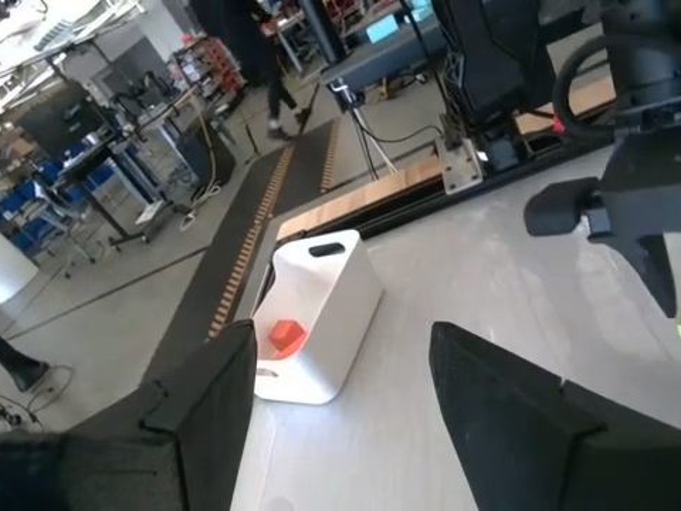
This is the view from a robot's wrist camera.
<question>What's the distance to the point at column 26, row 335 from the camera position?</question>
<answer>~405.7 centimeters</answer>
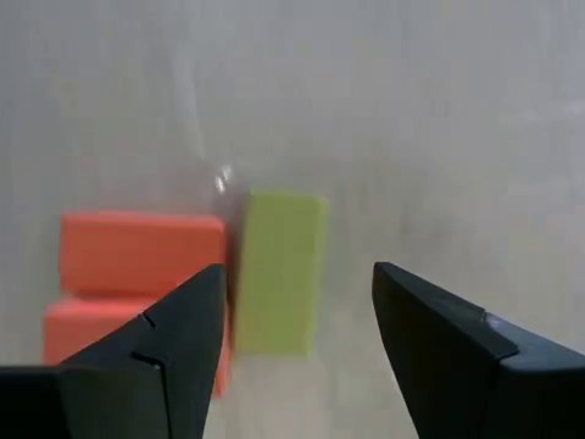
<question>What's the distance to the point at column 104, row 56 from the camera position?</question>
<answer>~15.1 centimeters</answer>
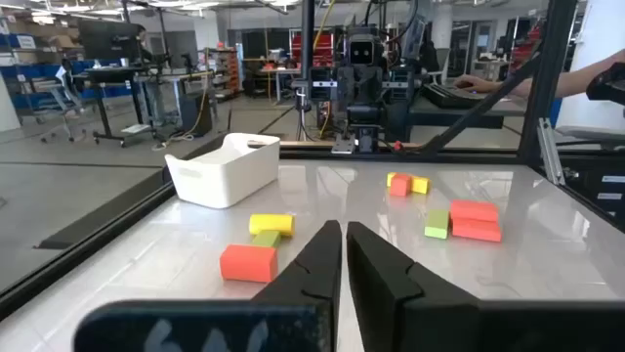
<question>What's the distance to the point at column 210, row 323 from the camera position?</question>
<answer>~3.5 centimeters</answer>
